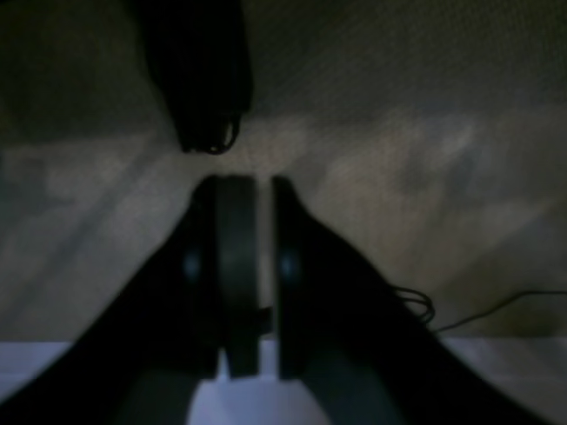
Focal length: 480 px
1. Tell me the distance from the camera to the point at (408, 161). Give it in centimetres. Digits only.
69.1
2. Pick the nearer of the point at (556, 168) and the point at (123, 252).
point at (556, 168)
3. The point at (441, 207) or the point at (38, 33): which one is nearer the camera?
point at (38, 33)
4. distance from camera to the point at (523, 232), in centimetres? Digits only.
79.5
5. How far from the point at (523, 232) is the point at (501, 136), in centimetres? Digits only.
21.5
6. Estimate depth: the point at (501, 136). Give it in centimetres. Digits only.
66.0
